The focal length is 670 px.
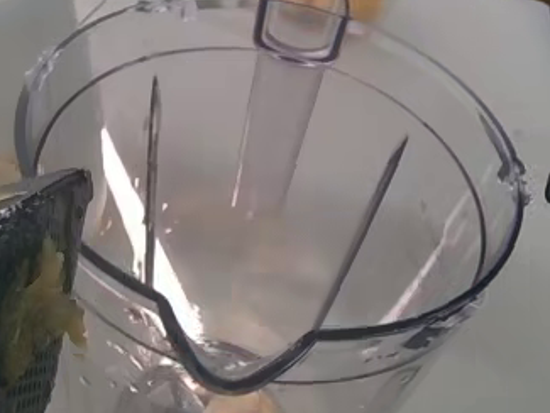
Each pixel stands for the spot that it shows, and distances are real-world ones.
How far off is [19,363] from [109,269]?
4.7cm

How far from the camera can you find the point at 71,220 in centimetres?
9.3

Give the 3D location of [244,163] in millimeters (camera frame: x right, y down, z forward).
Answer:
(-12, -17, 254)

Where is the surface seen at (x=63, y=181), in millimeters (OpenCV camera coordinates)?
(-29, -3, 90)

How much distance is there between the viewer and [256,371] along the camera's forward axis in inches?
4.58

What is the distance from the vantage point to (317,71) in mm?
225

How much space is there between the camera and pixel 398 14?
0.605 m

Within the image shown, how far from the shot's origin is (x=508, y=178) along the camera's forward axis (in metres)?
0.173

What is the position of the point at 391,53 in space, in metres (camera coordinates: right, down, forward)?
(0.037, -0.049, 0.211)

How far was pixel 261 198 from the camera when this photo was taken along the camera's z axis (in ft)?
0.865

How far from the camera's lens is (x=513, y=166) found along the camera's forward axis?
17.3cm

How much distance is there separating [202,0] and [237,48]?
0.021 m

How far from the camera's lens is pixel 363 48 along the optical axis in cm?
21.6

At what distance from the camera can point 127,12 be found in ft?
0.632
